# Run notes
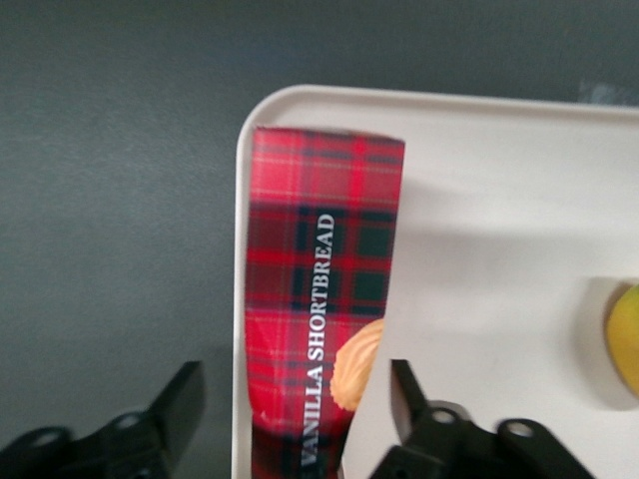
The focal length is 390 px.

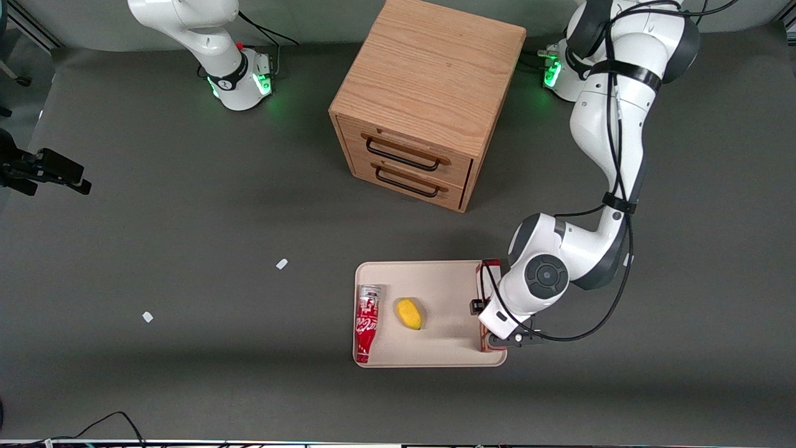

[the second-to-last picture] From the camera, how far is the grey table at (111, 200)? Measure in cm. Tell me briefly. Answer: Roughly 19.8 centimeters from the viewpoint.
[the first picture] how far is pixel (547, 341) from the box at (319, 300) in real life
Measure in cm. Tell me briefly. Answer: Around 18.4 centimeters.
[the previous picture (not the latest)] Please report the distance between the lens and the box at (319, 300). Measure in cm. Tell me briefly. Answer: I'd say 10.2 centimeters.
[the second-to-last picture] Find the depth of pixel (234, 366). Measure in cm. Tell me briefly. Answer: Estimated at 21.3 centimeters.
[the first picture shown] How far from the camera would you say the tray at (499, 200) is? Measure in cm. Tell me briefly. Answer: I'd estimate 21.2 centimeters.
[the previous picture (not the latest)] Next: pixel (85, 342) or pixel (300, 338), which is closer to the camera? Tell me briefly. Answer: Pixel (300, 338) is nearer the lens.
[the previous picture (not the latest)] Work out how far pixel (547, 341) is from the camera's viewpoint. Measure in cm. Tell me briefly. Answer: It's about 22.4 centimeters away.
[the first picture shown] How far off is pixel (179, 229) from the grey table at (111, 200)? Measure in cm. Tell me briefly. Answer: That's roughly 3.7 centimeters.
